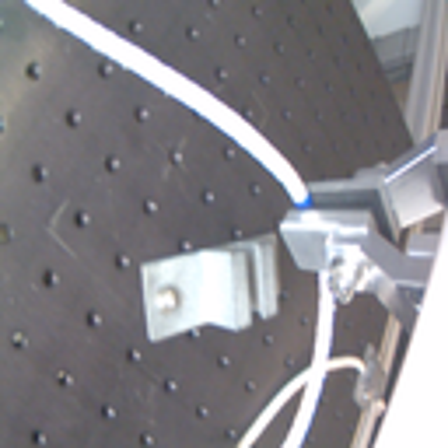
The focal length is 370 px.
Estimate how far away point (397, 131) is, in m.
0.341
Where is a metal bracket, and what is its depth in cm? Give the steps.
Position in the image: (222, 288)
Endpoints: (146, 298), (278, 278)
Span in the image = sqrt((278 - 146)**2 + (298 - 278)**2) = 134 px
True span ~ 6.7 cm
Depth = focal length * true span / span in the image = 370 * 6.7 / 134 = 18.5 cm
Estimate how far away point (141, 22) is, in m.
0.178
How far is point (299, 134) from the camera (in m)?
0.247
